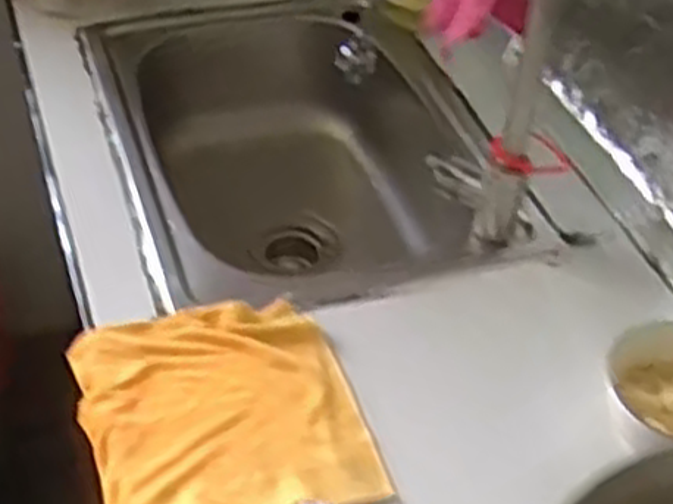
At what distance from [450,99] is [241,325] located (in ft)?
1.627

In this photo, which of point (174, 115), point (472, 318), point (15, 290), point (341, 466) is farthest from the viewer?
point (15, 290)

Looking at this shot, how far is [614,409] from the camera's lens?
79.5 cm

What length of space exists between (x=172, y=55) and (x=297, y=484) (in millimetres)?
646

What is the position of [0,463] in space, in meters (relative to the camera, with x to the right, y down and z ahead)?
(-0.572, 0.361, 1.777)

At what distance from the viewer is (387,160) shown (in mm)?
1389

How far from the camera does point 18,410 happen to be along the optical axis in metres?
1.813

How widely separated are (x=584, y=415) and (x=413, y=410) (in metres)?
0.162

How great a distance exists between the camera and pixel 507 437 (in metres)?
0.980

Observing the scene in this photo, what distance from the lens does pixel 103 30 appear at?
4.066 feet

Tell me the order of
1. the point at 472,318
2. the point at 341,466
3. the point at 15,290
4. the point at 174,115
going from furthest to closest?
1. the point at 15,290
2. the point at 174,115
3. the point at 472,318
4. the point at 341,466

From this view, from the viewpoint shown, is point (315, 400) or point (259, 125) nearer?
point (315, 400)

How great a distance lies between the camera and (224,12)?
4.263 ft

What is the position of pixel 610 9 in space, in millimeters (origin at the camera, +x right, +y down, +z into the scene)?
(251, -222, 964)

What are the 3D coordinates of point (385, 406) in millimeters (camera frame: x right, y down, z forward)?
(45, 143, 960)

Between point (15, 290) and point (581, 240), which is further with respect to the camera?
point (15, 290)

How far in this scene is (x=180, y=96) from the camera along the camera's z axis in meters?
1.270

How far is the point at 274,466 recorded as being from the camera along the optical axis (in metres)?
0.799

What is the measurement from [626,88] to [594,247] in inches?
6.03

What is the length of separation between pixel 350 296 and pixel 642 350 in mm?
257

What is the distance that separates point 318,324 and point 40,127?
439 millimetres

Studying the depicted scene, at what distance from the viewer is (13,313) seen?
1.770 metres

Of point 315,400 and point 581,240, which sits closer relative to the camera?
point 315,400
